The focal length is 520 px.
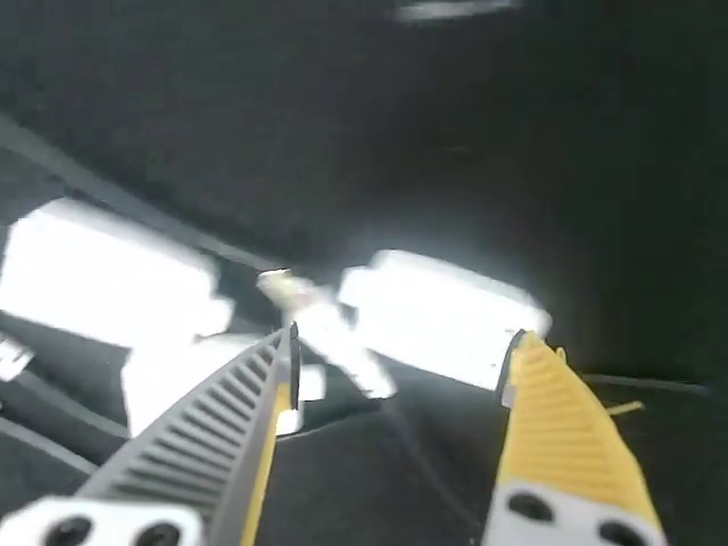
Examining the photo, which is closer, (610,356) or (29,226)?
(29,226)

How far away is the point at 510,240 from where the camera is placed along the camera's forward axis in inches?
5.79

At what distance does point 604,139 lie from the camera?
13.8cm

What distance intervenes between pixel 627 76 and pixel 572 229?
1.62 inches

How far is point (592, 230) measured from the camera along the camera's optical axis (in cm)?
14.7

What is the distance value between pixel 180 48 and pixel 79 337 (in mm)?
89

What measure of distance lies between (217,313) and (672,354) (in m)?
0.141

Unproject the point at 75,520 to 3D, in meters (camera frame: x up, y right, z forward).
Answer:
(-0.034, -0.037, 0.069)

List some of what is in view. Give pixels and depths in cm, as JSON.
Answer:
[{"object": "blurred white socket block", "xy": [438, 320], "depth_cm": 15.1}]

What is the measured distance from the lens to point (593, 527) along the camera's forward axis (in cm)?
7.1

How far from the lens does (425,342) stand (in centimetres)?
15.4

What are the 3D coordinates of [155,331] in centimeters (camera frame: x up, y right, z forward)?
(-1.9, -5.6, 14.7)

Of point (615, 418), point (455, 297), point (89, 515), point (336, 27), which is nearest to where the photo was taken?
point (89, 515)

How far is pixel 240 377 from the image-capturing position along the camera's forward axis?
10.8cm

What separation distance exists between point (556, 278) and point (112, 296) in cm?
12.7

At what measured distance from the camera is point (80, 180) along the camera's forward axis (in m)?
0.134

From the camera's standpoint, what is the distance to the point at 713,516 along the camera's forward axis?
0.629 ft
